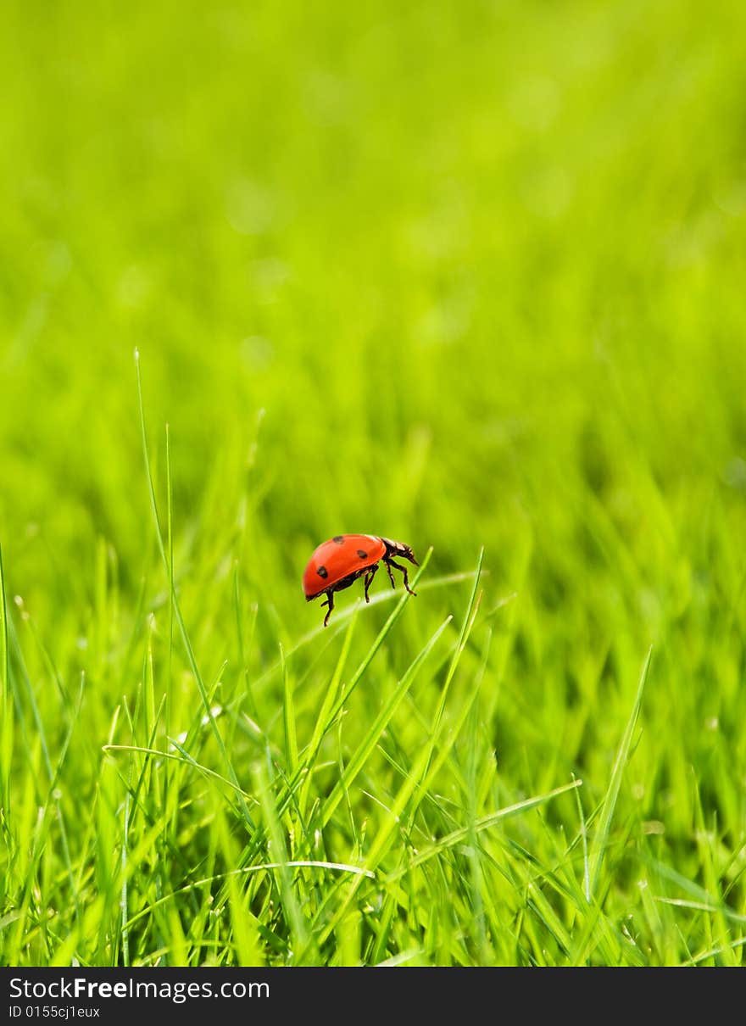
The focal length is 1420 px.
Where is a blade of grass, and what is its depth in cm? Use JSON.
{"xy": [615, 783], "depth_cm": 9.8}
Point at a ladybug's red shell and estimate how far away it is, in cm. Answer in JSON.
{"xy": [340, 561], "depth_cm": 9.6}
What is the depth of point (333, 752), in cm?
12.1
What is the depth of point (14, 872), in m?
0.10
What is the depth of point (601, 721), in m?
0.13
